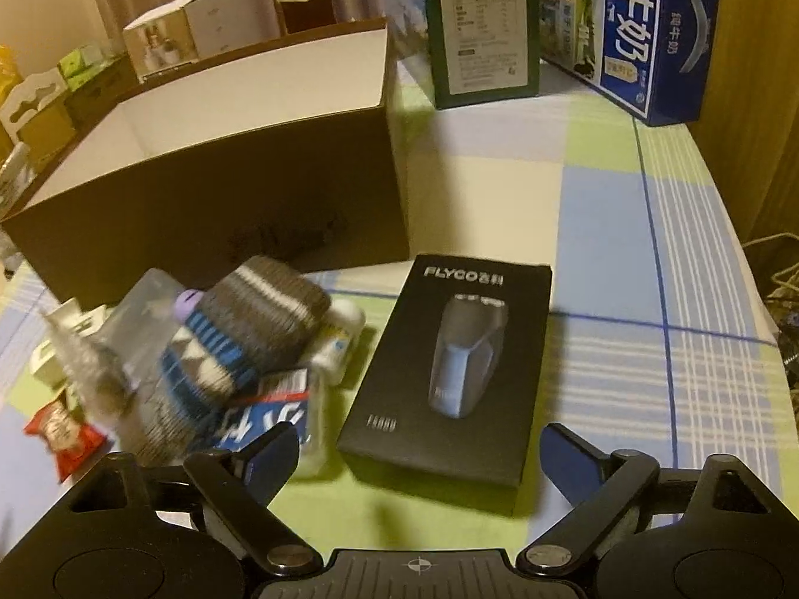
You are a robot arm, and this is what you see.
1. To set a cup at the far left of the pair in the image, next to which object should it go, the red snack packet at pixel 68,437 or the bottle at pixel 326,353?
the red snack packet
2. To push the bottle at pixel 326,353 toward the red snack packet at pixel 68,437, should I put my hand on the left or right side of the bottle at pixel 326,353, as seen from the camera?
right
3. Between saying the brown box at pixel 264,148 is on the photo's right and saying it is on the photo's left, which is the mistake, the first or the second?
the first
